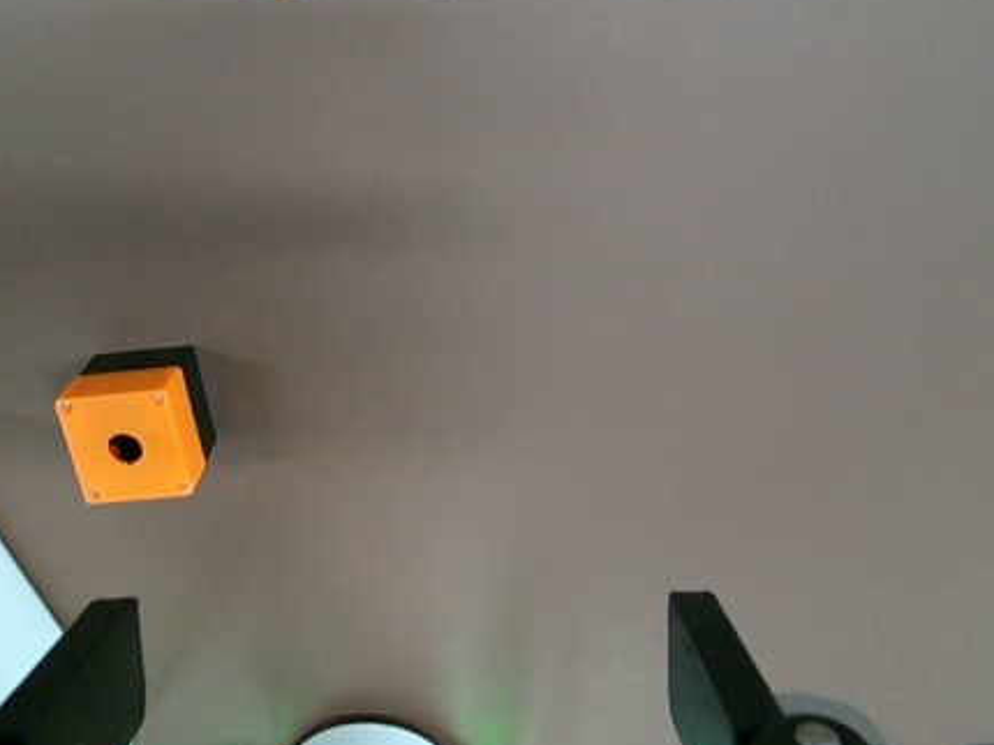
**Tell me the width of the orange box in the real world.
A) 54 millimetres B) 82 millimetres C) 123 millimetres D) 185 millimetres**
B

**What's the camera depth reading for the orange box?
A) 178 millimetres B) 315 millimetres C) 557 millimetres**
C

